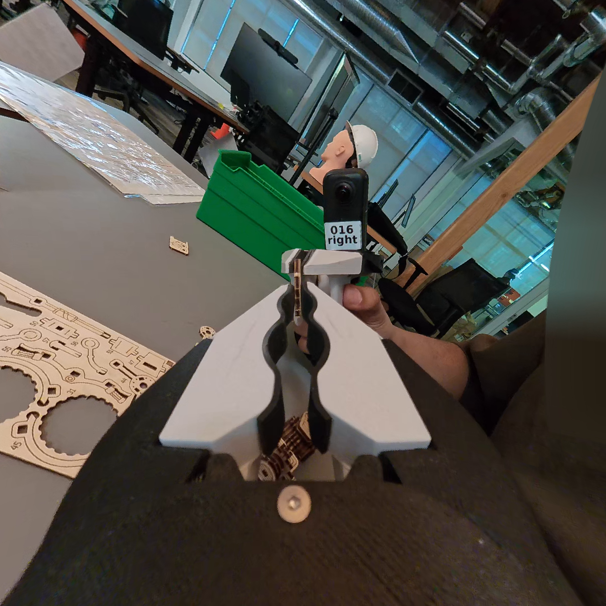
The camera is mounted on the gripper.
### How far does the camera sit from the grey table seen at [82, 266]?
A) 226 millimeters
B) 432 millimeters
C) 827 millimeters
A

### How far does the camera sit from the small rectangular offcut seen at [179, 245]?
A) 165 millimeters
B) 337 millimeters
B

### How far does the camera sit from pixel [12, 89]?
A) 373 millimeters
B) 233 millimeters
A

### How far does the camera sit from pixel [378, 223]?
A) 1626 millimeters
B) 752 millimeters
A

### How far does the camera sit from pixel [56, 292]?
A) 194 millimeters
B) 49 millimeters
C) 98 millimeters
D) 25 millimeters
A

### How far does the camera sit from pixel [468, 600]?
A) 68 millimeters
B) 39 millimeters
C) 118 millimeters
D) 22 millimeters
B

